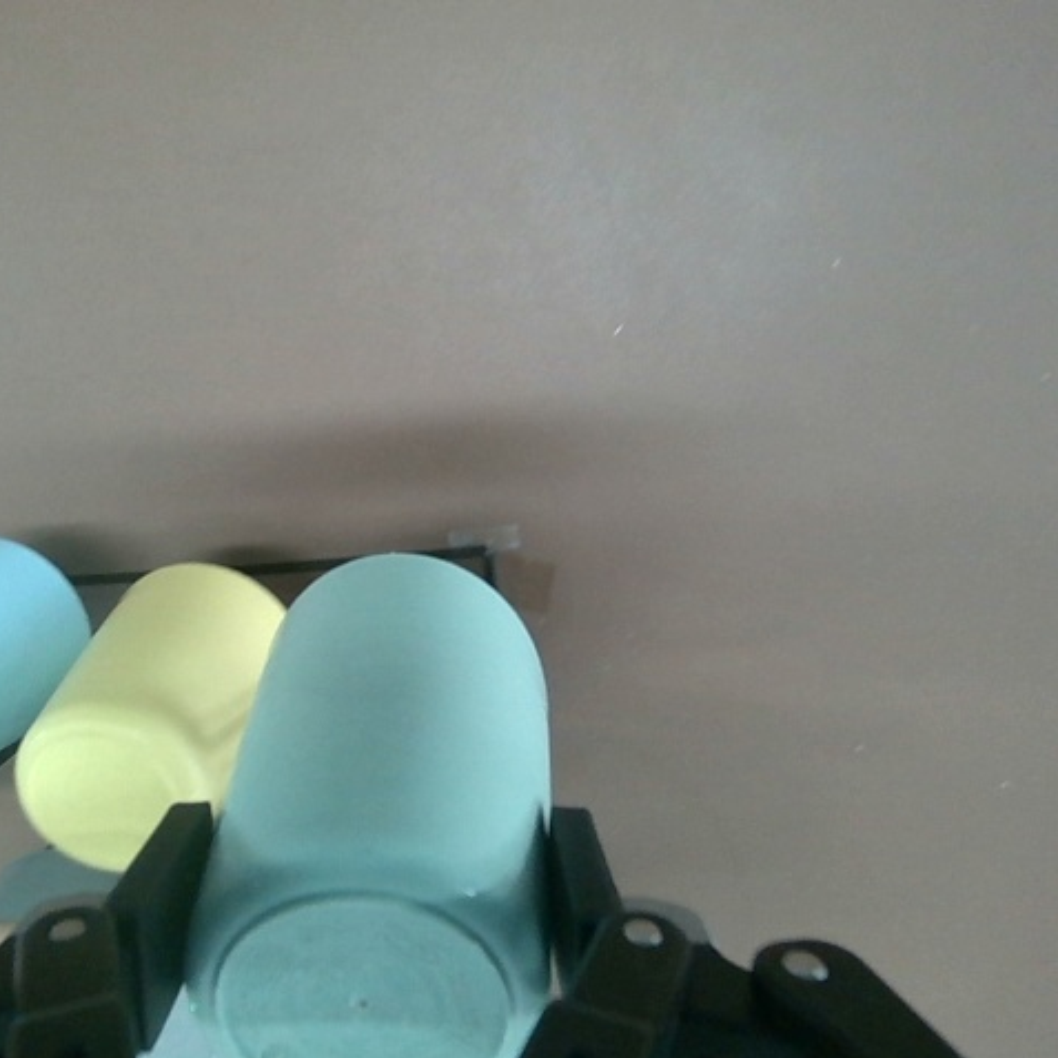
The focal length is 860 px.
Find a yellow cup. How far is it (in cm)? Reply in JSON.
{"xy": [138, 733], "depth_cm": 23.7}
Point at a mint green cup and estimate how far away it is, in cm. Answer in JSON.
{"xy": [371, 921], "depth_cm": 11.7}
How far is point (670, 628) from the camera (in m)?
0.379
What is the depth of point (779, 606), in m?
0.373
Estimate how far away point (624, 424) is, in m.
0.359
